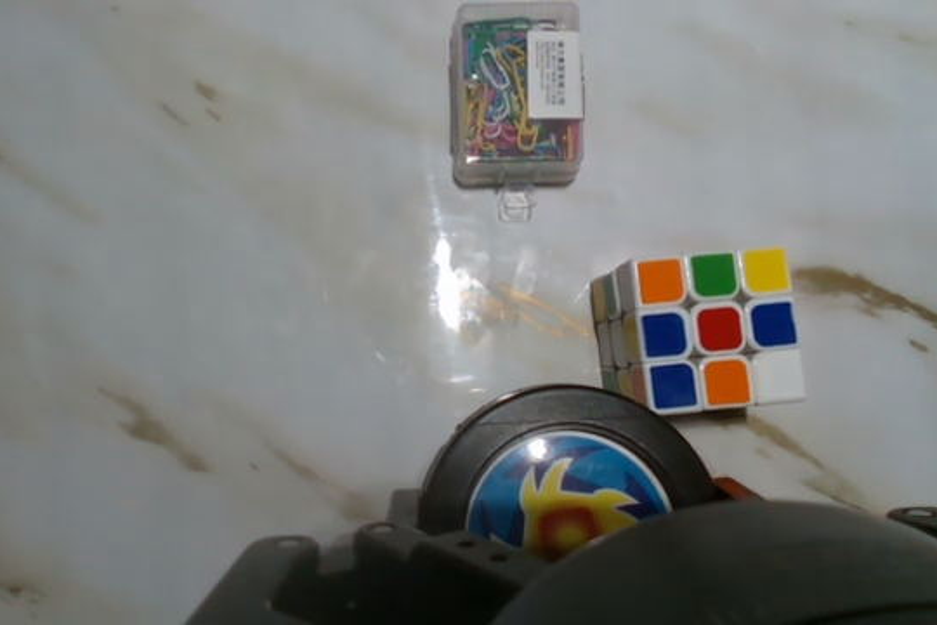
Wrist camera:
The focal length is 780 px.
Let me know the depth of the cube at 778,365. about 10.6 in
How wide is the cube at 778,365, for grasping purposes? about 0.7 in
